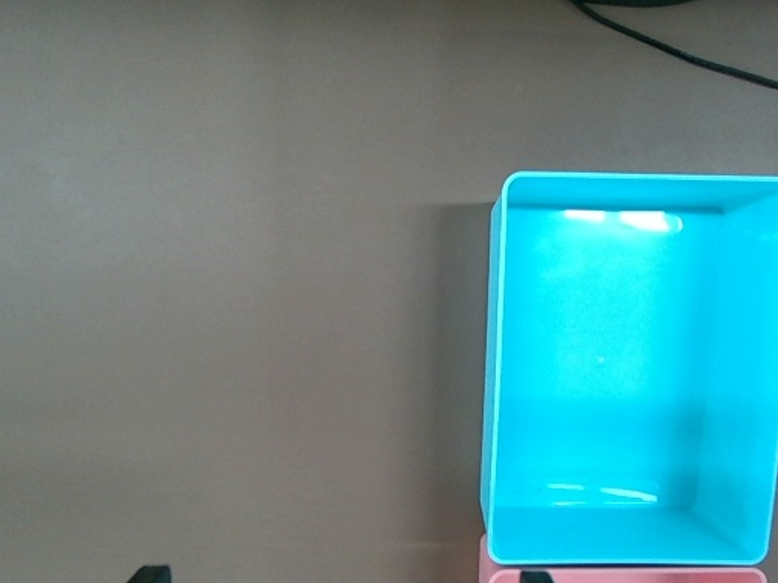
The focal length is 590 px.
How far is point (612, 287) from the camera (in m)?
0.564
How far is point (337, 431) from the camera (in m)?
0.581
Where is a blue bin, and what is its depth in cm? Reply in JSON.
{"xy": [646, 290], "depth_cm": 56.5}
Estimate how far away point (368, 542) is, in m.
0.599
